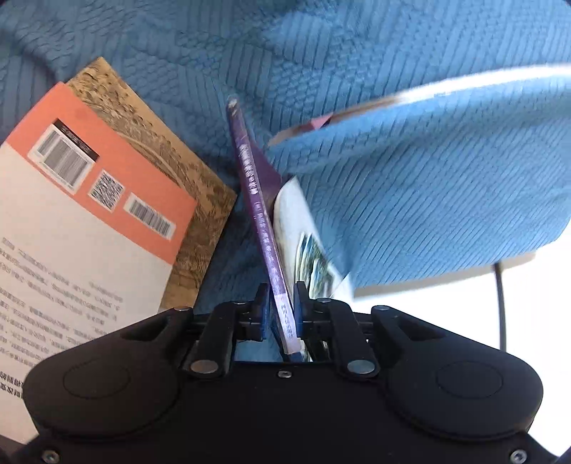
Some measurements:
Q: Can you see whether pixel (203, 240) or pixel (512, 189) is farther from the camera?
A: pixel (512, 189)
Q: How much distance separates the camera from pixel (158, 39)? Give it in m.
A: 0.200 m
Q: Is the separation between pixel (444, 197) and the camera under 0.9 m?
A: yep
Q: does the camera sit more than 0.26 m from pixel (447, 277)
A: yep
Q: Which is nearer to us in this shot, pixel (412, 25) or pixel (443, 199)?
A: pixel (412, 25)
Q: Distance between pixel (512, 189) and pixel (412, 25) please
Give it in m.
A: 0.331 m
